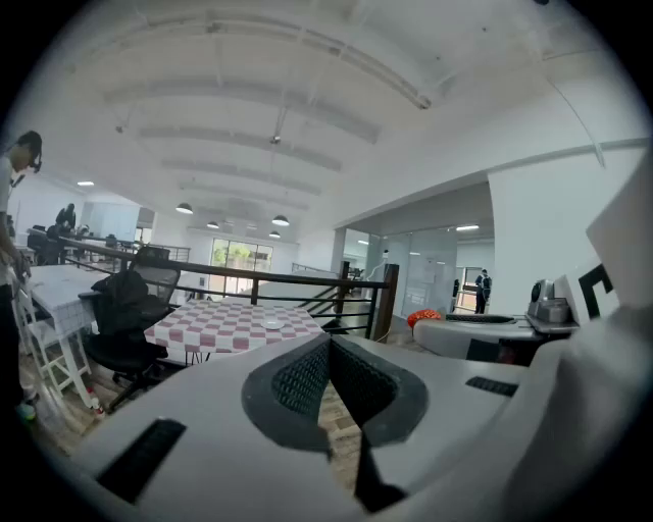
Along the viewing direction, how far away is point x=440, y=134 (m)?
Depth: 1.35m.
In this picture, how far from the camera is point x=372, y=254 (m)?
The depth is 4.94m.
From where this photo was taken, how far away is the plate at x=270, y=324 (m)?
It's roughly 0.91m from the lens.
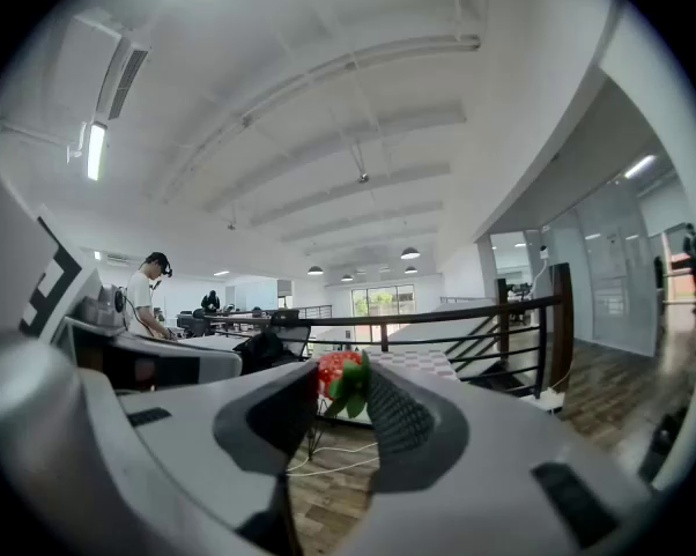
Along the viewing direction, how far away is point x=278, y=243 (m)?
Depth: 5.98m.
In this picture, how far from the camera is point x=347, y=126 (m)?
The depth is 2.13m.
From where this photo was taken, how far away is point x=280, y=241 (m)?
It's roughly 5.92m from the lens.
